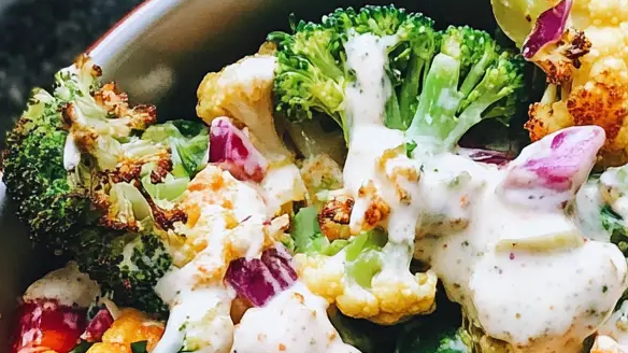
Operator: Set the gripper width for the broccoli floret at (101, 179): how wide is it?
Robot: 3.4 cm.
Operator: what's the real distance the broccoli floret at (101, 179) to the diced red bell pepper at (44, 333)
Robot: 3.7 cm.
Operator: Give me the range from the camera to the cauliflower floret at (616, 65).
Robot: 31.9 cm.
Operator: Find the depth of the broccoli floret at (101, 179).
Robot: 30.7 cm.
